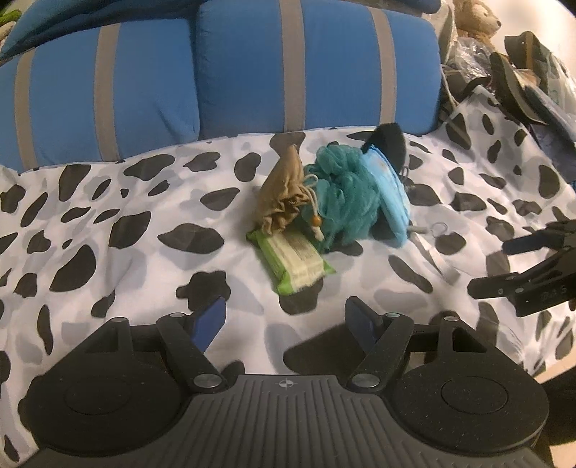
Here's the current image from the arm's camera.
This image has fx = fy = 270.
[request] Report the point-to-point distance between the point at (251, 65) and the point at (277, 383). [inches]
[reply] 21.3in.
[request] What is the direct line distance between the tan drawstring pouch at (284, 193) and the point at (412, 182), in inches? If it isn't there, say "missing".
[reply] 9.0in.
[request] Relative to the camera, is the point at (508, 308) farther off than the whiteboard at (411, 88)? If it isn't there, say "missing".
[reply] missing
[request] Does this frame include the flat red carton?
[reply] Nope.
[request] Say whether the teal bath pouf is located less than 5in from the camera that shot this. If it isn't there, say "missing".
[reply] Nope.
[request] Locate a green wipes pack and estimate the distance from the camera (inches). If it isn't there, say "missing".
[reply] (293, 261), 11.4in
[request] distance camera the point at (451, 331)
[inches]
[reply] 3.1in.
